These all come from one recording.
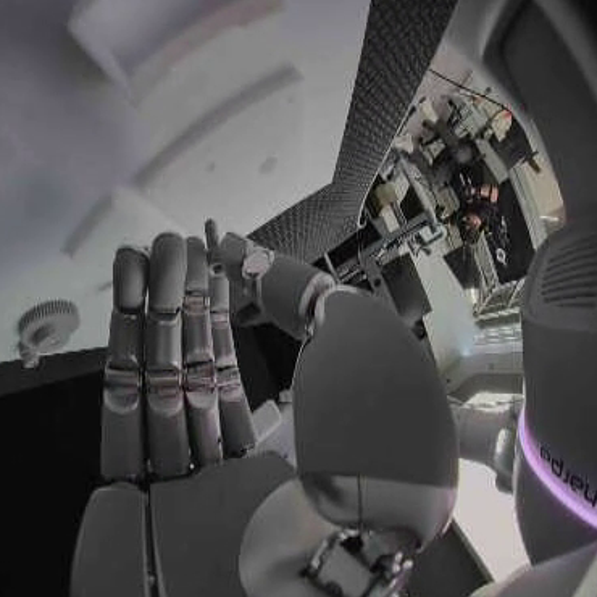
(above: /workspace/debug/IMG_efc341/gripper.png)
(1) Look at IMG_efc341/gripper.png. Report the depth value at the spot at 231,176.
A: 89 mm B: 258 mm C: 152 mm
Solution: C
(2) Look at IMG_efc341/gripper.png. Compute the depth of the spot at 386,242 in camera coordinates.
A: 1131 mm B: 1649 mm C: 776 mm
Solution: A
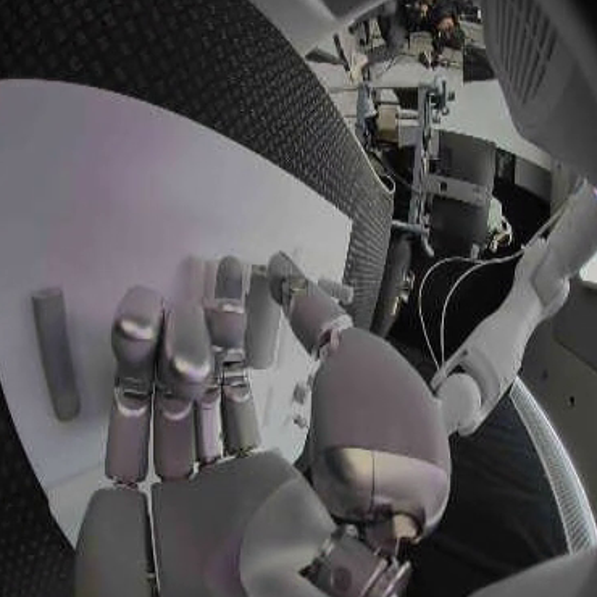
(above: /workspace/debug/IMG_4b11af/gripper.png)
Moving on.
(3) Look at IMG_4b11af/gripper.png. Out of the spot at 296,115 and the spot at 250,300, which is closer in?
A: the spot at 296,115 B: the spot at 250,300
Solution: B
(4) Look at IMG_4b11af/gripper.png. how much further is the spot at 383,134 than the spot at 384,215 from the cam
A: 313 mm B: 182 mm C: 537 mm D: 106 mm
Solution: C
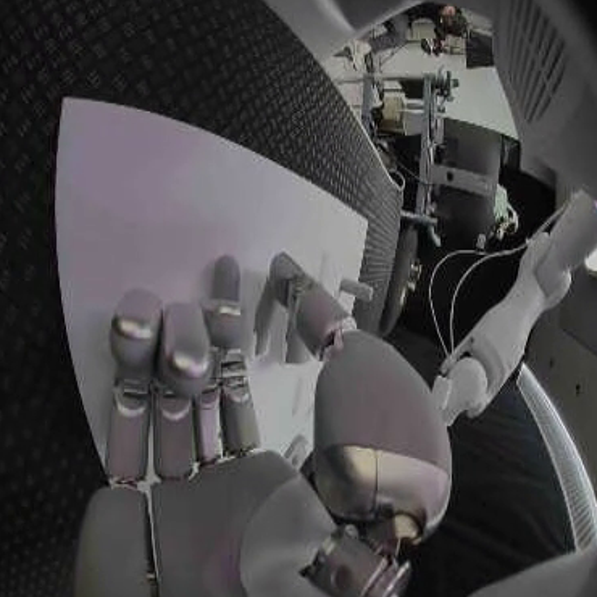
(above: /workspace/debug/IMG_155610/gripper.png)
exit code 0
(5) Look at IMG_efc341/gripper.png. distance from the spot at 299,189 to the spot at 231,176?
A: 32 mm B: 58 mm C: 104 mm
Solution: C
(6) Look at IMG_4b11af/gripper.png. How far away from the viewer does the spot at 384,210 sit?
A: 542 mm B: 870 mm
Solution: A
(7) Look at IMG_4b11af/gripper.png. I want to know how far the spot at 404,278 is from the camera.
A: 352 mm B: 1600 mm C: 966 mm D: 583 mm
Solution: B
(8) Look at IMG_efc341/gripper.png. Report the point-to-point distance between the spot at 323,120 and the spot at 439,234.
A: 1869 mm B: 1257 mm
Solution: B
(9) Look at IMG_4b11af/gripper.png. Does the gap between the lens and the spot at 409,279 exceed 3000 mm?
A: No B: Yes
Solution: A
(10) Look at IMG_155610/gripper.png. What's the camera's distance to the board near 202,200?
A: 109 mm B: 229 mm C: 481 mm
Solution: A
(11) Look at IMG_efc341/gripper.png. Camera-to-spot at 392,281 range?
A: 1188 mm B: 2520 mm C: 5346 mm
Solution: A
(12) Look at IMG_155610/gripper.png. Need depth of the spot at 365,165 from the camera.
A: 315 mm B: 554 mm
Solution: A
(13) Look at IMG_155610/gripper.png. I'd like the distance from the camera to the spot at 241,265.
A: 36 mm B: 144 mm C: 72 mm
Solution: B
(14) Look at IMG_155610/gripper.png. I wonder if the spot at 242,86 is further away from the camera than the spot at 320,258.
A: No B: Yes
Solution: A
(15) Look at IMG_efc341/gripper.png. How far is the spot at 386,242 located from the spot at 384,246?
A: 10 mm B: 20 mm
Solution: B
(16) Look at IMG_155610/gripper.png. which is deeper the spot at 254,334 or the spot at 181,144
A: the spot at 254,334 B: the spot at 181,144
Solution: A
